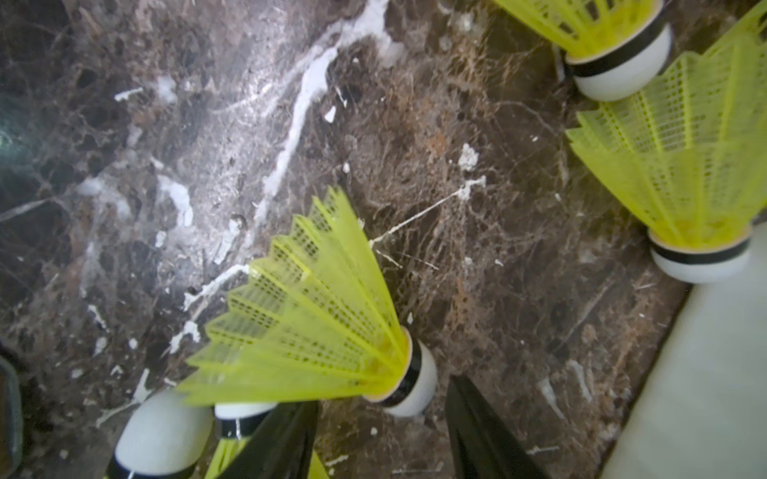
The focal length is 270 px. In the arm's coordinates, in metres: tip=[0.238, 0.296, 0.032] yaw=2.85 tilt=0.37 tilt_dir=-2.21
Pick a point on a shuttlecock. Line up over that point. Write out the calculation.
Shuttlecock: pixel (613, 35)
Where the gripper would land: (377, 355)
Gap right in the image ≈ 0.074 m
Gap up in the image ≈ 0.114 m
Image right, in the arm's axes = (cos(yaw), sin(yaw)) = (cos(2.85), sin(2.85)) = (-0.958, 0.287)
Image up, in the arm's axes = (-sin(yaw), cos(yaw)) = (-0.287, -0.958)
Move = gap right · image right + gap up · image up = 0.074 · (-0.958, 0.287) + 0.114 · (-0.287, -0.958) = (-0.104, -0.088) m
New position = tip + move = (0.238, 0.296) + (-0.104, -0.088) = (0.134, 0.208) m
Distance to move = √((-0.104)² + (-0.088)²) = 0.136 m
Lined up before moving (within 0.02 m)? 0.136 ≥ 0.02, so no
